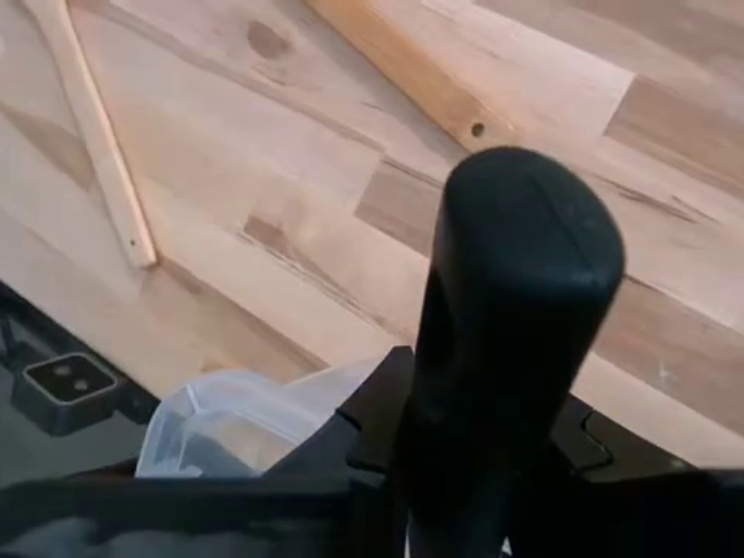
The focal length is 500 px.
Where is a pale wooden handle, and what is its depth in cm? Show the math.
Location: (481, 130)
Edges: (398, 86), (425, 54)
Size in the image = √((425 − 398)² + (86 − 54)²) = 42 px
Physical size ≈ 2.2 cm
Depth = focal length × physical size / size in the image = 500 × 2.2 / 42 = 26.2 cm
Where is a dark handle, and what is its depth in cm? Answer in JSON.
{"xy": [529, 248], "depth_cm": 5.2}
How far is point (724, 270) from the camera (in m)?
0.243
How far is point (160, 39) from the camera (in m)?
0.330
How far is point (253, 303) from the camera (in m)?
0.325
